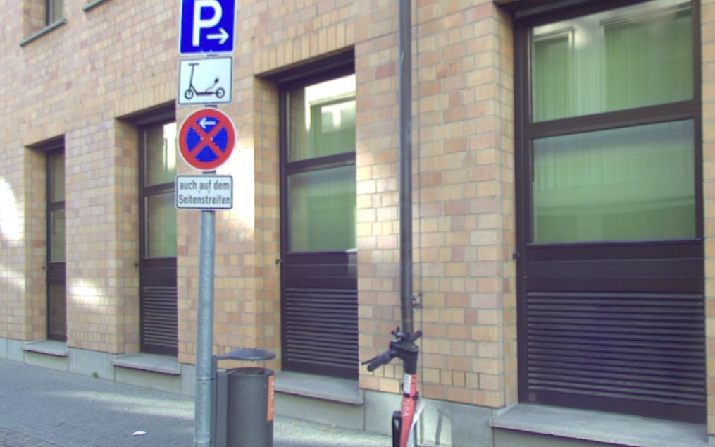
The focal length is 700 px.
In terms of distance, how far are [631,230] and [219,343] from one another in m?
4.60

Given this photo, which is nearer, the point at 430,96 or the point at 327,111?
the point at 430,96

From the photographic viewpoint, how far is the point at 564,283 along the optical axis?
18.1 ft

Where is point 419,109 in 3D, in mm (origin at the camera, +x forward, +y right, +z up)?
(6041, 533, 939)

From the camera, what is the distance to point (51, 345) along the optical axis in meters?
11.4

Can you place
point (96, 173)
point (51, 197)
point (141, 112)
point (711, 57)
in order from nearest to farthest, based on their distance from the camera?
1. point (711, 57)
2. point (141, 112)
3. point (96, 173)
4. point (51, 197)

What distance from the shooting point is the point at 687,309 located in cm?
495

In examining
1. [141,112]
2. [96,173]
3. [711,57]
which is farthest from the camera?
[96,173]

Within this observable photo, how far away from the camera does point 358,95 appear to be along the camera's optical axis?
651 centimetres

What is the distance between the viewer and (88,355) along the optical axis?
998 cm

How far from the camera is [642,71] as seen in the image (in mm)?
5499

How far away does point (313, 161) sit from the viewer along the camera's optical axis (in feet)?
24.5

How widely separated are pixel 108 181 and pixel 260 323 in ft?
11.7

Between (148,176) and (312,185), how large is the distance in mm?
3223

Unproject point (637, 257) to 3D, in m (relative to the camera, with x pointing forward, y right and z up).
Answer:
(5.17, 2.07, -0.25)

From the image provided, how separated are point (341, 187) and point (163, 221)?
3656 millimetres

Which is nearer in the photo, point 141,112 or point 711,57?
point 711,57

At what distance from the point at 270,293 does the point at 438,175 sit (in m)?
2.64

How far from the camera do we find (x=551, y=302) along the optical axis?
557cm

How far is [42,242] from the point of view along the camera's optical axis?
11791mm

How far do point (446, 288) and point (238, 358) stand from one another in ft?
9.54

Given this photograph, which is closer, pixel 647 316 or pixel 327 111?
pixel 647 316

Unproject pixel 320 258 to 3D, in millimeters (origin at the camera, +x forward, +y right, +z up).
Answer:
(7254, -380, -355)
